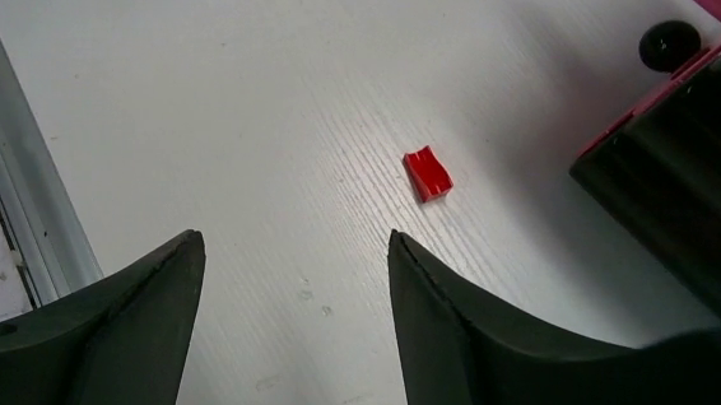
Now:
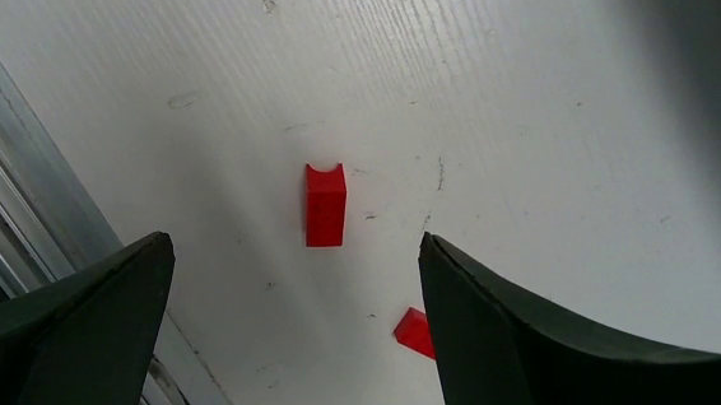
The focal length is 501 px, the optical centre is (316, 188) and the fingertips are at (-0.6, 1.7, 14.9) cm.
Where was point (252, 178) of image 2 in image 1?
out of view
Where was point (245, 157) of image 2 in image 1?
out of view
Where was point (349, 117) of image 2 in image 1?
[392, 390]
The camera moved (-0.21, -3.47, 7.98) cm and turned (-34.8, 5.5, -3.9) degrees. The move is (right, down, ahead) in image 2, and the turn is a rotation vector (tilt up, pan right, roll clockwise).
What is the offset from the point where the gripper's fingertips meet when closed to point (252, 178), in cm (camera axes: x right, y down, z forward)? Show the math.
Match in image 1: out of view, so can't triangulate
Depth by eye ≈ 21.8 cm
Right of the camera = (x - centre x) × depth / focal length = (252 - 316) × 21.8 / 501 = -2.8 cm
Down from the camera = (y - centre y) × depth / focal length = (178 - 188) × 21.8 / 501 = -0.4 cm
From the fingertips = (right, down, depth) - fingertips = (-2.8, -0.4, 21.8) - (-0.6, 1.7, 14.9) = (-2.2, -2.1, 6.9) cm
Would closing now pinch that exact spot? no
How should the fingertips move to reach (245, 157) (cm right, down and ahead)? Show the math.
Match in image 1: out of view, so can't triangulate
Depth by eye ≈ 21.5 cm
Right of the camera = (x - centre x) × depth / focal length = (245 - 316) × 21.5 / 501 = -3.0 cm
Down from the camera = (y - centre y) × depth / focal length = (157 - 188) × 21.5 / 501 = -1.3 cm
From the fingertips = (right, down, depth) - fingertips = (-3.0, -1.3, 21.5) - (-0.6, 1.7, 14.9) = (-2.4, -3.0, 6.6) cm
Would closing now pinch that exact spot? no
